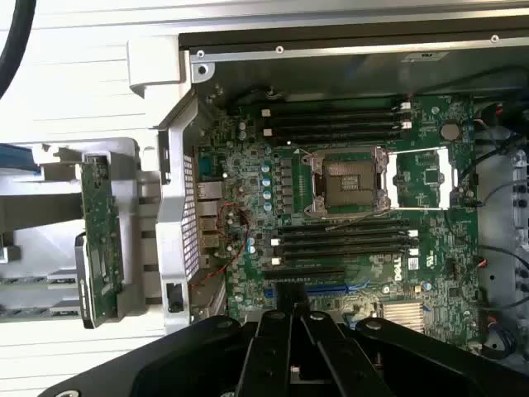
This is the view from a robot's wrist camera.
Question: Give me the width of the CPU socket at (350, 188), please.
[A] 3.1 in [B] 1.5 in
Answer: [A]

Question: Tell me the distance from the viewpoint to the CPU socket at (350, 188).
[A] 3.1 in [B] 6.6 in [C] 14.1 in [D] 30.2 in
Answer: [C]

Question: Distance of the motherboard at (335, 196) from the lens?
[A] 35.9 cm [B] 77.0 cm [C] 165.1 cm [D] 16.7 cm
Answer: [A]

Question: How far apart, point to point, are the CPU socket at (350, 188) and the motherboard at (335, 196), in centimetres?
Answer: 1.9 cm.

